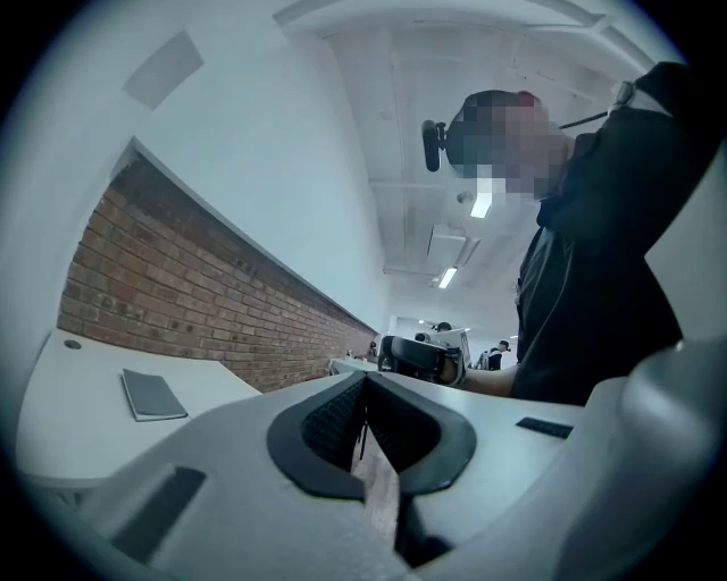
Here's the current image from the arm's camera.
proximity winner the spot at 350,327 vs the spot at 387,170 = the spot at 387,170
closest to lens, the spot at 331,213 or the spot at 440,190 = the spot at 331,213
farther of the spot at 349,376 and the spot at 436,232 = the spot at 436,232
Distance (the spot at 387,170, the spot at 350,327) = 2.51 meters
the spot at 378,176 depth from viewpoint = 2.23 meters
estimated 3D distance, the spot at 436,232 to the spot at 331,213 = 1.91 meters
